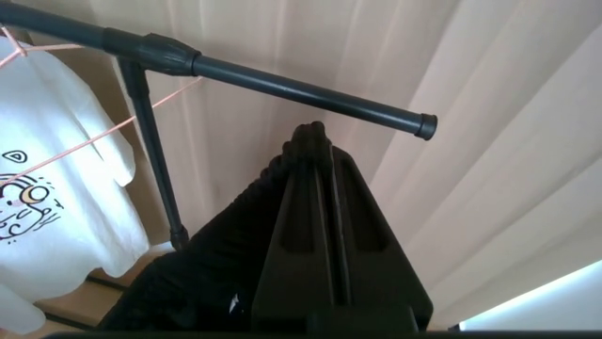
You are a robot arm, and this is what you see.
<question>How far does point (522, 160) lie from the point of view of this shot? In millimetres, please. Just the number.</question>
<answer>607</answer>
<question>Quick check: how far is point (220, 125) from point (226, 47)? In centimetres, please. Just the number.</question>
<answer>21.6</answer>
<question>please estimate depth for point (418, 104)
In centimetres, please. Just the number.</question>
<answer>56.3</answer>
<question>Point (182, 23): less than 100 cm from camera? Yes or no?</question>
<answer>Yes.</answer>
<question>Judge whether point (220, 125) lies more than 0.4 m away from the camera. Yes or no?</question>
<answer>Yes.</answer>
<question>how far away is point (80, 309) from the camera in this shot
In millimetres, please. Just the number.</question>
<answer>1139</answer>
